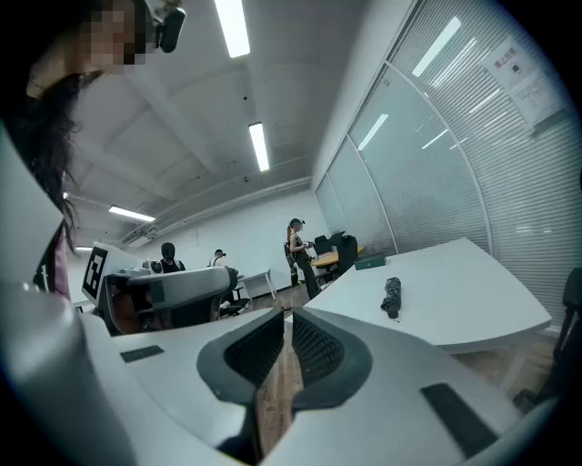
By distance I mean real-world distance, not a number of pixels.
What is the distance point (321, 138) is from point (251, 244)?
2924mm

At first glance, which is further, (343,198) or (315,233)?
(315,233)

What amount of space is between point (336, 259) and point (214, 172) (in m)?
3.500

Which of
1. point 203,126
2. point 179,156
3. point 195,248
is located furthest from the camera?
point 195,248

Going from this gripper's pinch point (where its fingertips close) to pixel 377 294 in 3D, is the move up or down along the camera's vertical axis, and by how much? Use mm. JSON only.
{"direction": "down", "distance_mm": 241}

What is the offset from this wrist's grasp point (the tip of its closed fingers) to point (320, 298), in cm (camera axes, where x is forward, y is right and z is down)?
(69.7, 19.0, 34.7)

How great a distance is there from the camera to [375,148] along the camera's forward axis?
1275 millimetres

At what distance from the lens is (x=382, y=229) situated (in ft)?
5.370

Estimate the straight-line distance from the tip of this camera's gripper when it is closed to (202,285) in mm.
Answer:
73

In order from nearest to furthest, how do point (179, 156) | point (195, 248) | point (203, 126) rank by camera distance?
point (203, 126) < point (179, 156) < point (195, 248)

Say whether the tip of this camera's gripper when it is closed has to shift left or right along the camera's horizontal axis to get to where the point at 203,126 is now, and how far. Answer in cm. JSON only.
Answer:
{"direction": "left", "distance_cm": 158.6}

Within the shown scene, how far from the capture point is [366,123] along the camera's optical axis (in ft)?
3.978

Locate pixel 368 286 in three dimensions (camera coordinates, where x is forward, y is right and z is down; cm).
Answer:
(71.0, 45.0, 29.7)

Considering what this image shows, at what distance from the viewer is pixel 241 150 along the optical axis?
2.774 meters

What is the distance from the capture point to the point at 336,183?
2381 millimetres

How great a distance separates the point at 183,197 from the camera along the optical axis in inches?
135.52

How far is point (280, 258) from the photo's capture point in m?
3.534

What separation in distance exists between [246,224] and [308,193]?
6.242 feet

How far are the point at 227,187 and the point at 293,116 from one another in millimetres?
2555

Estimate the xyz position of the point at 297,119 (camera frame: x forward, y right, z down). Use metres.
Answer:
(2.368, 0.136, -2.413)

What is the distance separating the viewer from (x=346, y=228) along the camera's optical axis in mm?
2611

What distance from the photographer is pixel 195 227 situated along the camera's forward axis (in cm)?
355.3

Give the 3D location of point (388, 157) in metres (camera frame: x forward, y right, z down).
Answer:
(1.148, 1.023, -0.821)

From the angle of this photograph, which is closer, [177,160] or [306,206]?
[177,160]

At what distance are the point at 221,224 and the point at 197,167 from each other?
161.2 cm

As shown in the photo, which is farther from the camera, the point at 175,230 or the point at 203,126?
the point at 175,230

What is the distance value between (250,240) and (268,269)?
0.909 meters
